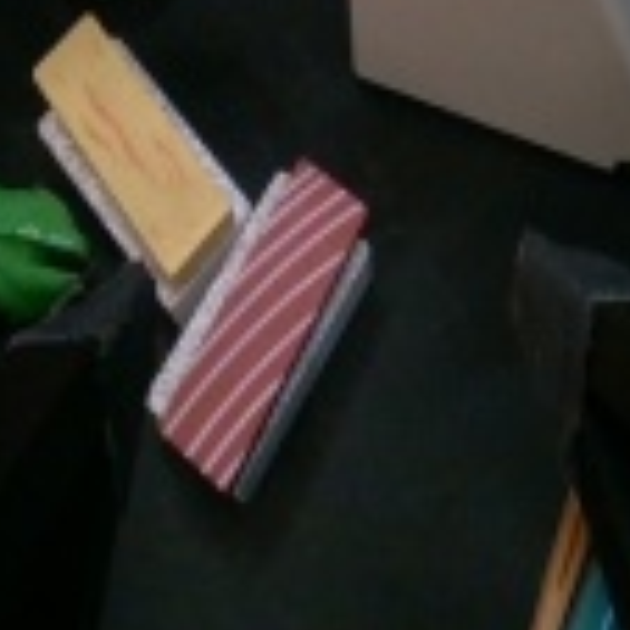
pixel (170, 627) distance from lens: 25 centimeters
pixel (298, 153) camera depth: 28 centimeters
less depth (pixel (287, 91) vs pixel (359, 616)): pixel (359, 616)
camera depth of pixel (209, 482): 26 centimeters
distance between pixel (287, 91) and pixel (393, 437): 9 centimeters
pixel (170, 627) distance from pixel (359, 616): 5 centimeters
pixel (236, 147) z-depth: 28 centimeters
